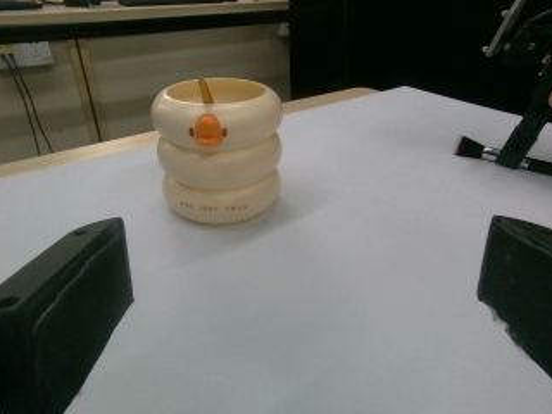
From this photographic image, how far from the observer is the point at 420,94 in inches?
25.54

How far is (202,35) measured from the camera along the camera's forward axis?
5.172 feet

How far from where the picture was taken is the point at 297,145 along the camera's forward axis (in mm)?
451

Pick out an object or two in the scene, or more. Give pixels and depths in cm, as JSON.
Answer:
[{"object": "cream ringed holder", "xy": [218, 150], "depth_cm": 27.0}]

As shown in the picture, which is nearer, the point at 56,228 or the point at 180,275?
the point at 180,275

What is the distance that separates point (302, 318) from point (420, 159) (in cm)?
27.3

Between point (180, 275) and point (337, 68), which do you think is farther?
point (337, 68)

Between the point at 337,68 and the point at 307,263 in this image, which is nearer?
the point at 307,263

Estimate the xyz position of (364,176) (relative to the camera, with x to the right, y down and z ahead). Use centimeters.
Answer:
(9.1, -3.1, 38.6)

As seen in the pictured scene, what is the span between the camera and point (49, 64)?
124.0 centimetres

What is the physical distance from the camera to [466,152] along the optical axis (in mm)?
428

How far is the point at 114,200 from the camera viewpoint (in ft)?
1.10

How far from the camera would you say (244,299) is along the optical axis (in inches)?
9.34

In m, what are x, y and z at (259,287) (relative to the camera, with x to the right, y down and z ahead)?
(-0.011, 0.053, 0.248)

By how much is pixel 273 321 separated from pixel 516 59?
34.4 centimetres

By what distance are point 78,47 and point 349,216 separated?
1.34 m

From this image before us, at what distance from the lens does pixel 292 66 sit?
57.72 inches

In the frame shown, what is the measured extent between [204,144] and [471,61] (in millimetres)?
1089
